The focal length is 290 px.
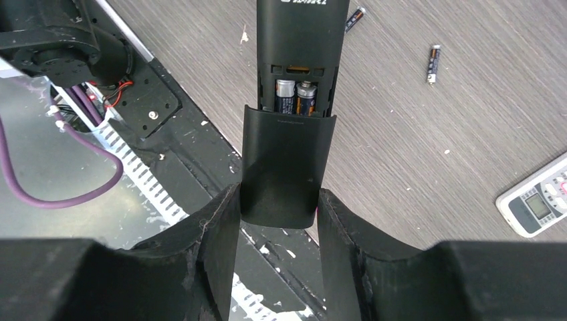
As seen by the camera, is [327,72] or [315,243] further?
[315,243]

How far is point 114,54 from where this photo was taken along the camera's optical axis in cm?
31.9

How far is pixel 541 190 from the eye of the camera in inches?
12.45

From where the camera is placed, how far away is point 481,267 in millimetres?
33

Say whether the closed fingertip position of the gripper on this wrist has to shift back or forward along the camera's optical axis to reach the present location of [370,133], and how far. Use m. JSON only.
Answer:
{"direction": "forward", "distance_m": 0.194}

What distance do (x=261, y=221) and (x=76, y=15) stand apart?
0.830 feet

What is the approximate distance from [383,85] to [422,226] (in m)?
0.175

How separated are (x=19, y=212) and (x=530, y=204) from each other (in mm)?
638

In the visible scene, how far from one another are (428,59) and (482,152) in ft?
0.411

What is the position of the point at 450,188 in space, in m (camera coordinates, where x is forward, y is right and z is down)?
(0.340, 0.195, 0.032)

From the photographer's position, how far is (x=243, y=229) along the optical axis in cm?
36.5

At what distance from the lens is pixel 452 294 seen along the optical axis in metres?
0.037

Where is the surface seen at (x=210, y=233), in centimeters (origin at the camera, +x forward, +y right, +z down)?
(8.7, -2.2, 2.2)

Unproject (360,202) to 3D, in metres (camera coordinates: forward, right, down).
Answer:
(0.351, 0.091, 0.050)

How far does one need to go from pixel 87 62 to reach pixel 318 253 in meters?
0.320

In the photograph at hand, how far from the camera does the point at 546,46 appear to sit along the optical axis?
320 millimetres

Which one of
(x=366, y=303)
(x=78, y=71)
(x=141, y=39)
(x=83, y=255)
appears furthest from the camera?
(x=141, y=39)

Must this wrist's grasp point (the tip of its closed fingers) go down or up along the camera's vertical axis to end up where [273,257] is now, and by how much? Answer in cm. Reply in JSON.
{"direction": "down", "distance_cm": 10.4}

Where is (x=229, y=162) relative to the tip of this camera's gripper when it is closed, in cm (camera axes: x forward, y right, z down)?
(21.1, -6.6, -1.6)

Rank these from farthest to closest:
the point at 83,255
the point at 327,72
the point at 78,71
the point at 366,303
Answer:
the point at 78,71, the point at 327,72, the point at 366,303, the point at 83,255

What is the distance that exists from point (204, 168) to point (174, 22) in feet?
0.604

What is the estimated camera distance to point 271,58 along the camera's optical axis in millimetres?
117

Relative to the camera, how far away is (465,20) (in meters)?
0.325

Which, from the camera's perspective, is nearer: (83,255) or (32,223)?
(83,255)

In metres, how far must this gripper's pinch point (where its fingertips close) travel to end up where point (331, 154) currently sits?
0.210

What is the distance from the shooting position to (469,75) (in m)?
0.329

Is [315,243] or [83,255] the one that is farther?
[315,243]
